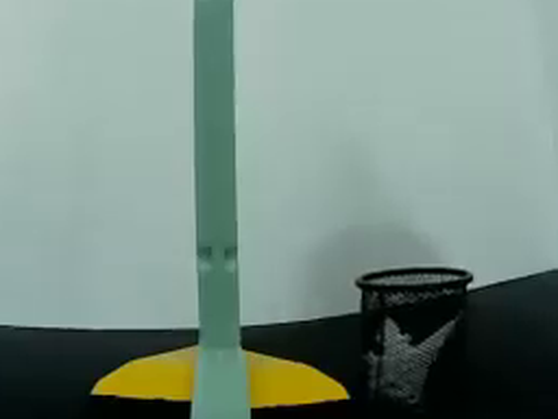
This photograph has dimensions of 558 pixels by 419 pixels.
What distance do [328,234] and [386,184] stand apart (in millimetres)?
121

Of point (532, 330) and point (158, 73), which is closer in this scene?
point (532, 330)

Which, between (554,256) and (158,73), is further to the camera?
(554,256)

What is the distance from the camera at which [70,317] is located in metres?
0.54

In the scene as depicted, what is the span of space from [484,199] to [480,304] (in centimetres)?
21.0

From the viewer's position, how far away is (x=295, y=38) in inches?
25.05

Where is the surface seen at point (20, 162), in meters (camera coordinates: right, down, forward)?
(-0.328, -0.052, 0.520)

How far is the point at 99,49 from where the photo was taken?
0.55m

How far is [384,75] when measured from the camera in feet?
2.24

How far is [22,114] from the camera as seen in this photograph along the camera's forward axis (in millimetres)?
519

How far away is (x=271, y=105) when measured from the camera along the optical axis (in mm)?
625

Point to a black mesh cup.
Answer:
(410,334)

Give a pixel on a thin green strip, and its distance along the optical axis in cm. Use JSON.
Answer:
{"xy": [212, 169], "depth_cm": 9.2}

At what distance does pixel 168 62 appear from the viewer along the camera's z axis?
1.900 ft

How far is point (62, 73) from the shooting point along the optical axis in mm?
534

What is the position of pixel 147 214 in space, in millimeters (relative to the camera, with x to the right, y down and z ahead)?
(-168, 9, 573)

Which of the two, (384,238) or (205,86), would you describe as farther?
(384,238)

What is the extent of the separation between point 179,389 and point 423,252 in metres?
0.67

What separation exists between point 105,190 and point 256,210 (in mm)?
200
